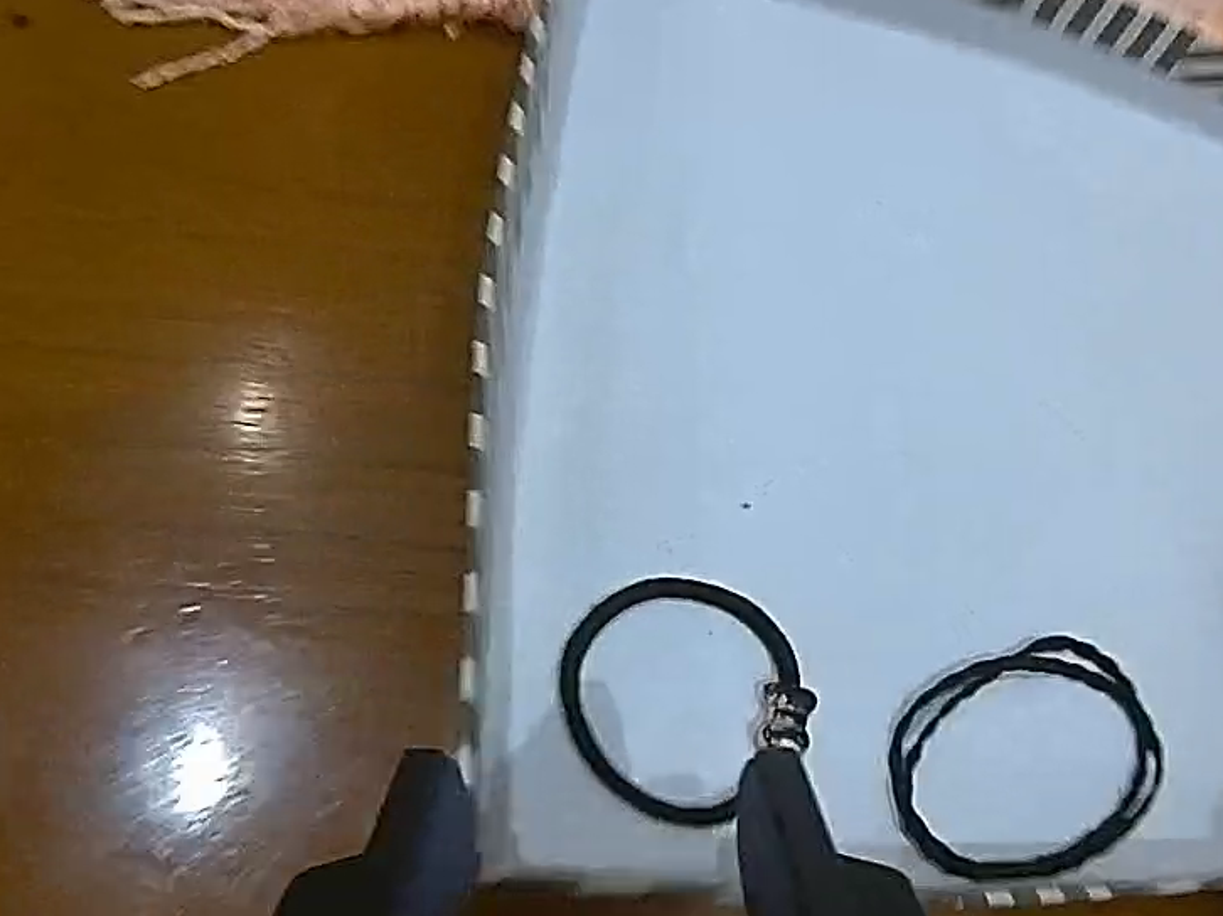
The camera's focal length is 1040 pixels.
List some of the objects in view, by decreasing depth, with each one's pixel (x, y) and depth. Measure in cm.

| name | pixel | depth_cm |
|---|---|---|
| black hair tie | [1068, 657] | 20.5 |
| black hair tie | [787, 706] | 18.6 |

